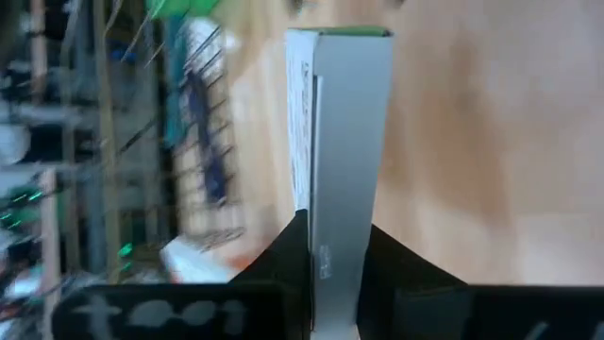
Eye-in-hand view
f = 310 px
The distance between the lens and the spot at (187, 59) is 36 centimetres.
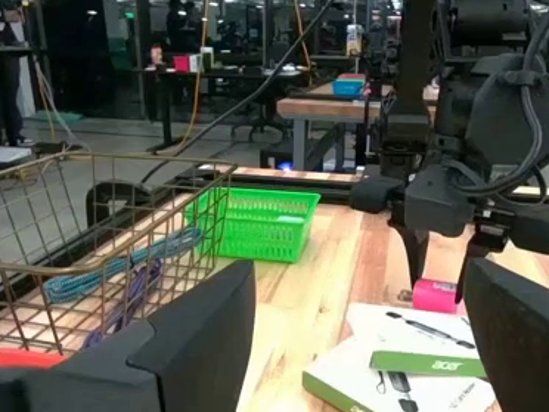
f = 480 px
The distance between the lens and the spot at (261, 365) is 39 centimetres.
